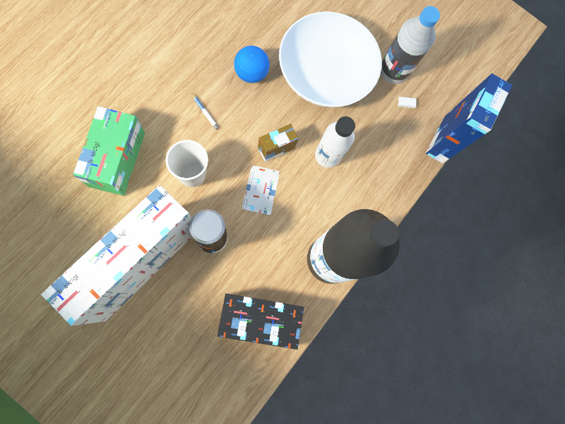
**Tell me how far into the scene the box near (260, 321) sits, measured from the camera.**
696mm

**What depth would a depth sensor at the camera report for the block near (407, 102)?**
867mm

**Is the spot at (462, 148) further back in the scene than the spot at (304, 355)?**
No

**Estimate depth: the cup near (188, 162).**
803mm

